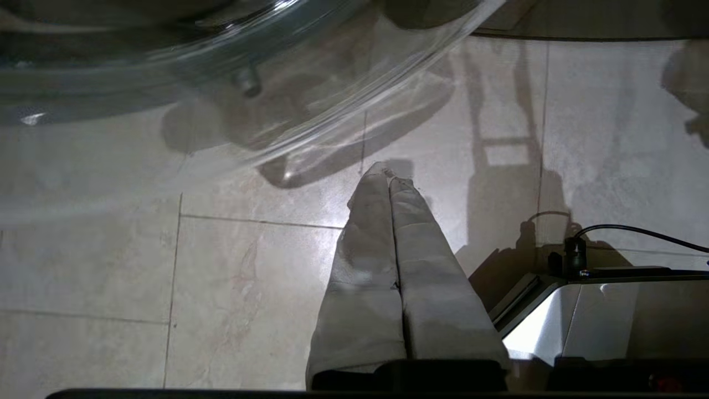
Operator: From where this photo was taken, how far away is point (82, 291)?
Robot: Around 0.692 metres
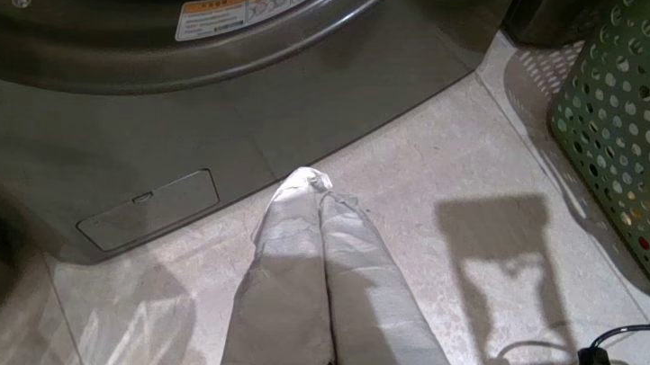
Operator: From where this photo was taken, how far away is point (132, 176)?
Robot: Around 0.616 metres
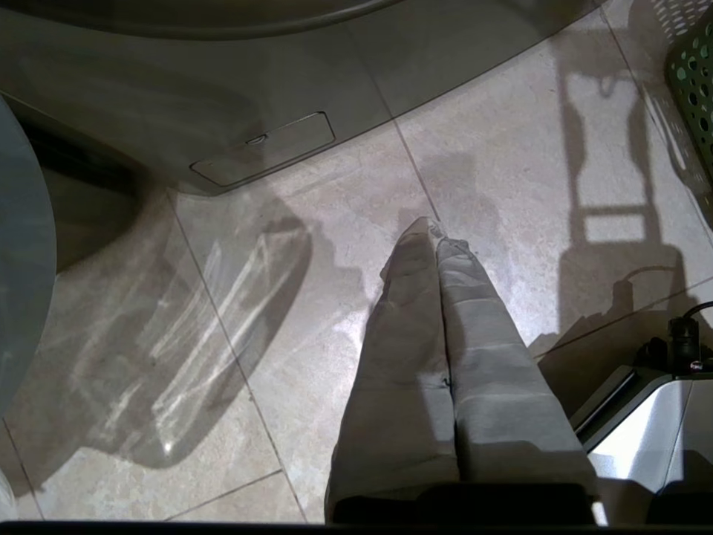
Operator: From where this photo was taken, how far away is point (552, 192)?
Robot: Around 0.674 metres
